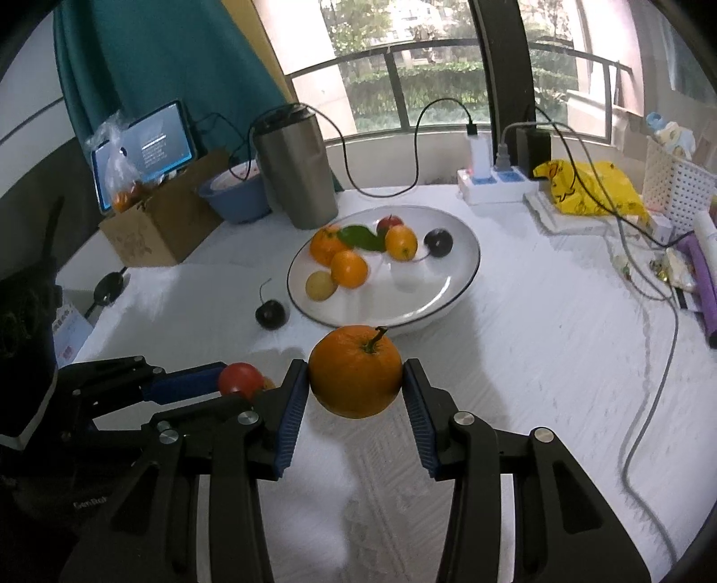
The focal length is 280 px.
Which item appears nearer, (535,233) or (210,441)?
(210,441)

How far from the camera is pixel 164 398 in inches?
5.03

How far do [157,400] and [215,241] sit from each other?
36.6 cm

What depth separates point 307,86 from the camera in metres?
1.546

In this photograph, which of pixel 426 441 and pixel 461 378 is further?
pixel 461 378

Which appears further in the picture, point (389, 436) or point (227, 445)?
point (389, 436)

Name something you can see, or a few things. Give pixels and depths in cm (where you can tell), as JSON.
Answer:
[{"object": "white bowl", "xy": [452, 293]}, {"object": "stemmed orange", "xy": [356, 371], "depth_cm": 10.5}]

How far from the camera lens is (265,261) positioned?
0.341m

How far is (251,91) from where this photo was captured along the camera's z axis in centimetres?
31.5

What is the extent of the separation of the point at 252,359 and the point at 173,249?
0.983 ft

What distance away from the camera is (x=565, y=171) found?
0.219m

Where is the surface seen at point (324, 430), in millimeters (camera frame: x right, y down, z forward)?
(-20, 92, 169)

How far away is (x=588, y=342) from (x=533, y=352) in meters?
0.051

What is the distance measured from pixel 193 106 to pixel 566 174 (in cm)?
66.7

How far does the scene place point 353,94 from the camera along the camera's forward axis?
153.4 cm

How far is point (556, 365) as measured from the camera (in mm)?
150

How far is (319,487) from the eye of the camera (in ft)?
0.458

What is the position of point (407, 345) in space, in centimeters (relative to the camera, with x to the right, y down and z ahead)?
(4.0, 3.9, 20.2)
